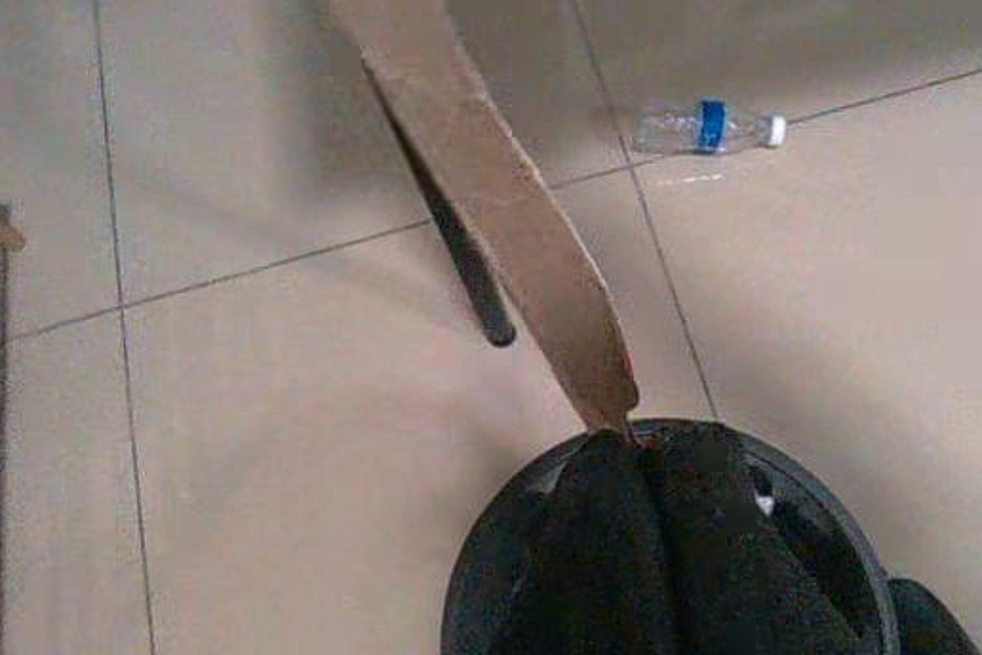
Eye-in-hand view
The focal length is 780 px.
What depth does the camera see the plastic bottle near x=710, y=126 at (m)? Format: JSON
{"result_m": 0.737}
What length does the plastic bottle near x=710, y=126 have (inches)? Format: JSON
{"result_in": 5.7}
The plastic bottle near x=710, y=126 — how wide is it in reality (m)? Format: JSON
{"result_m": 0.047}
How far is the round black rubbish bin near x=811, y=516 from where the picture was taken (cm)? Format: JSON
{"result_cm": 46.0}
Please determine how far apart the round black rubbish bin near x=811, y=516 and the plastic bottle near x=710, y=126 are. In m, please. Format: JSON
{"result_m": 0.435}
